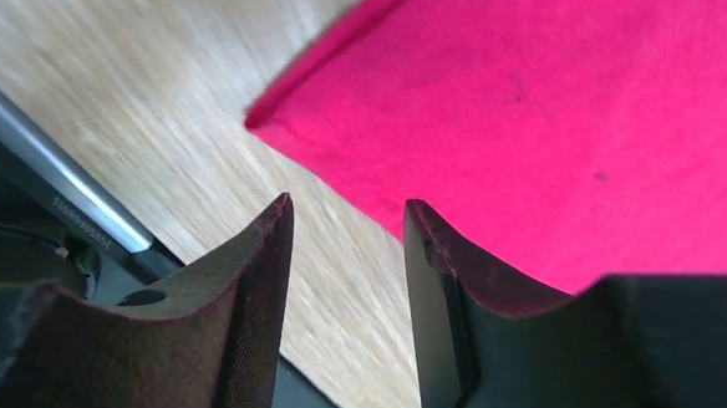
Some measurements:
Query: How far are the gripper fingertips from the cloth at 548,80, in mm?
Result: 101 millimeters
